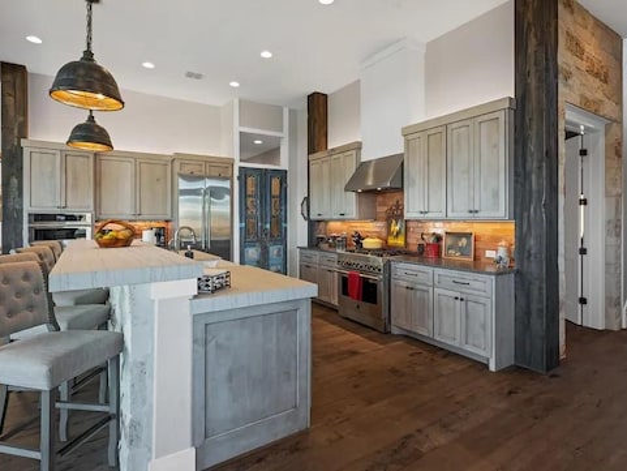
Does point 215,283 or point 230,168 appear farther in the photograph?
point 230,168

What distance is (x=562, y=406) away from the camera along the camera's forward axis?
2.87 m

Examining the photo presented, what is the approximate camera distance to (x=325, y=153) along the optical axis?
6641 mm

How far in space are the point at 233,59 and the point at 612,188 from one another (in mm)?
5285

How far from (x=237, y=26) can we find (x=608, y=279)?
216 inches

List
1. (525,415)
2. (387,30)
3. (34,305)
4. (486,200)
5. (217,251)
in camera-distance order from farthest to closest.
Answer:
(217,251), (387,30), (486,200), (525,415), (34,305)

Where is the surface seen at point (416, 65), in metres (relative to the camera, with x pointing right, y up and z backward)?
(1.37, 2.24, -5.06)

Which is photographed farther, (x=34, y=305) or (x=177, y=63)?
(x=177, y=63)

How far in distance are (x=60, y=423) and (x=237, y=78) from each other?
5342 mm

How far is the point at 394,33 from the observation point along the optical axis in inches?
189

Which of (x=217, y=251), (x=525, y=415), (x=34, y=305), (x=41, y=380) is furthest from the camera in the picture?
(x=217, y=251)

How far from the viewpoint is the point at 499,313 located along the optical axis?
3647 millimetres

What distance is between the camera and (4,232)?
5746 mm

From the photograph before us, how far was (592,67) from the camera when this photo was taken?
4.14 metres

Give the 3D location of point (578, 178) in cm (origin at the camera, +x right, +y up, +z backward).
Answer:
(344, 75, -491)

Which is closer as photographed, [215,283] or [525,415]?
[215,283]

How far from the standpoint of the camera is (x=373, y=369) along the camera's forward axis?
11.9 ft

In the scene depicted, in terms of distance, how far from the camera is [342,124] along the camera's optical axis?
22.3 ft

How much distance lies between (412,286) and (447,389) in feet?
4.59

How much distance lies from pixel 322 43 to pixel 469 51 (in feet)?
6.12

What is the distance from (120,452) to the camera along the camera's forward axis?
2203mm

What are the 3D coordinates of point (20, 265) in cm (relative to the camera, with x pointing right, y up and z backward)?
(-168, -17, -225)

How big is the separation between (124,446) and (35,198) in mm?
5191
